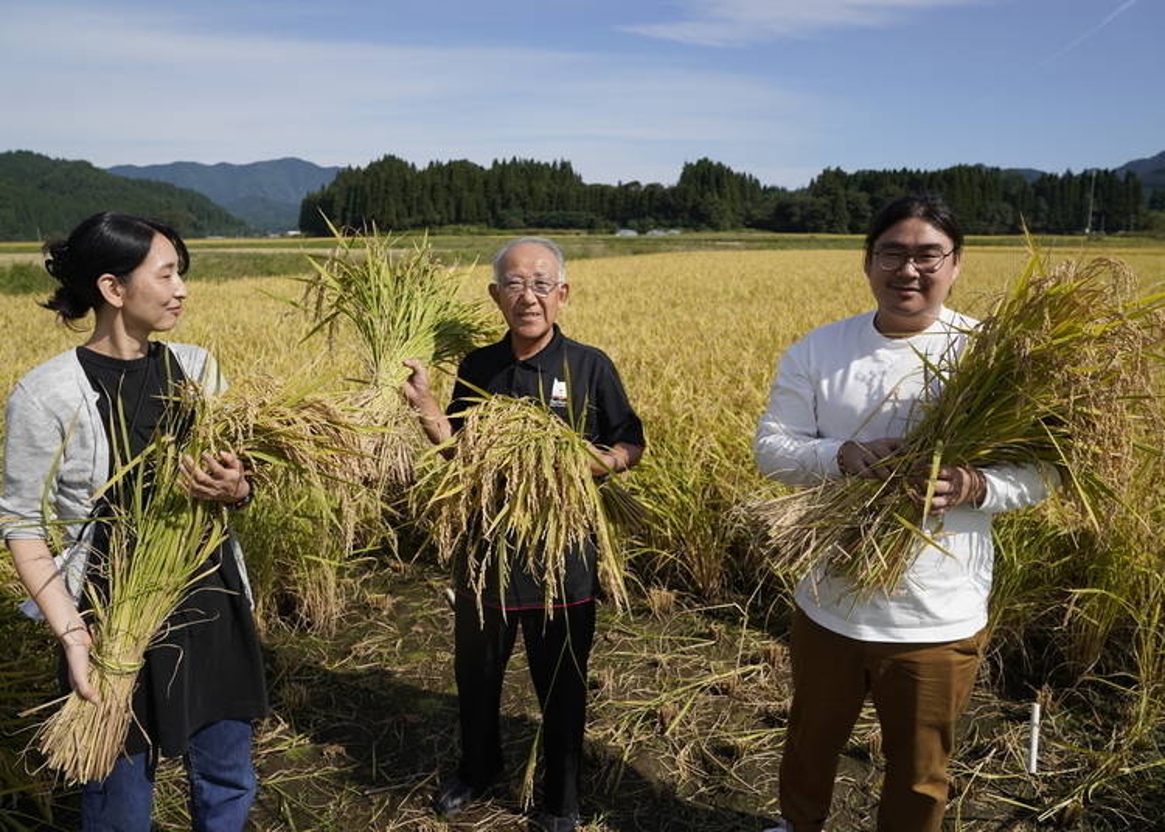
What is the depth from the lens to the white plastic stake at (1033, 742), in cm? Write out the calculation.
Edge pixels: (1036, 701), (1031, 774)
Real size across the line of sight ≈ 23.2 cm
Size in the image = √((1036 − 1031)² + (774 − 701)²) = 73 px
Focal length ≈ 760 px
Distance from the camera = focal length × real size ÷ size in the image = 760 × 23.2 ÷ 73 = 241.5 cm
